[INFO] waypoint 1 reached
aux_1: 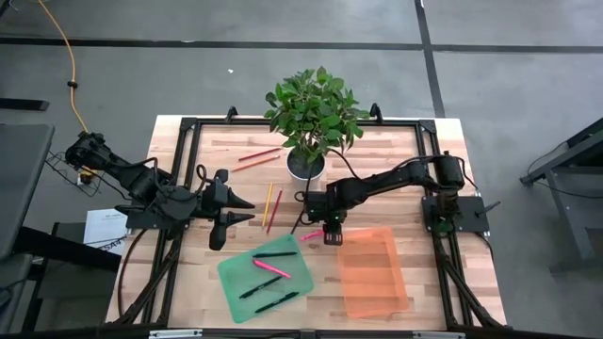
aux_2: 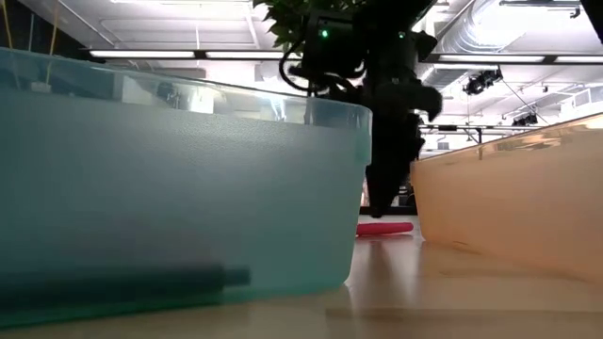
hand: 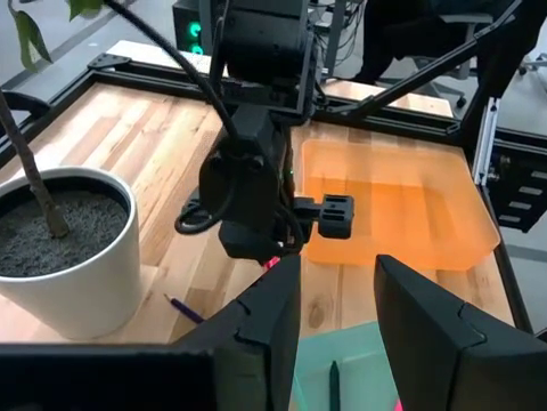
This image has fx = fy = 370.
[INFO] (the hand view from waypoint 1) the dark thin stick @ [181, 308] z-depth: 428 mm
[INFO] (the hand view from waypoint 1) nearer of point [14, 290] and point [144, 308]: point [14, 290]
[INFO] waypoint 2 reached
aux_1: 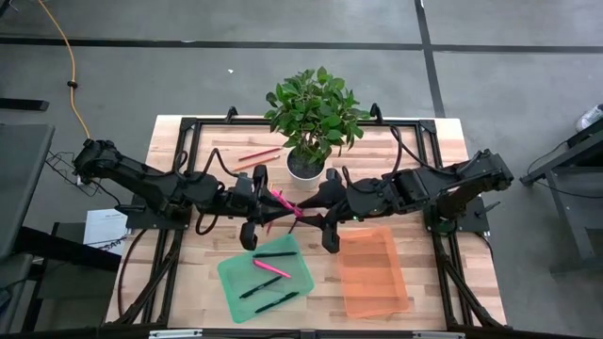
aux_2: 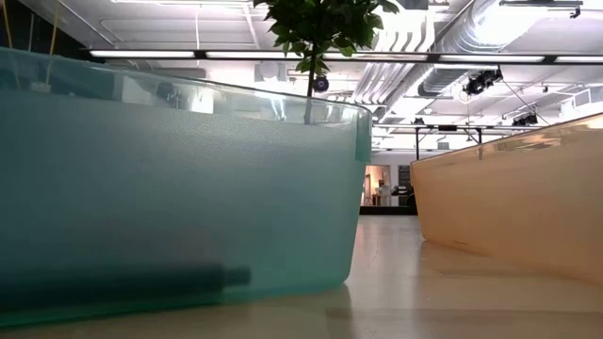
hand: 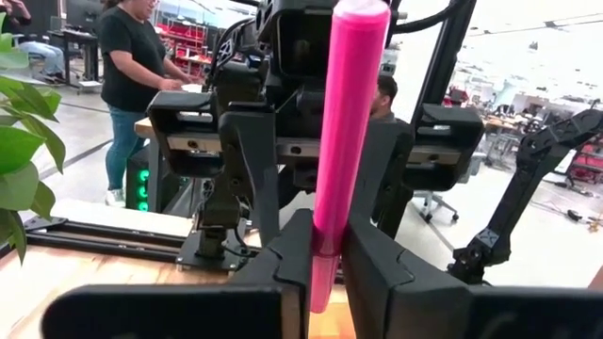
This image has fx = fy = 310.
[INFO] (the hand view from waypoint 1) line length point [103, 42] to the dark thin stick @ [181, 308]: 3021 mm
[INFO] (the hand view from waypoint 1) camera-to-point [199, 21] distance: 1906 mm
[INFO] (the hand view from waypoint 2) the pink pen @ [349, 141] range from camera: 74 mm
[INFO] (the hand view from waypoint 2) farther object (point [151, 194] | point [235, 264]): point [151, 194]
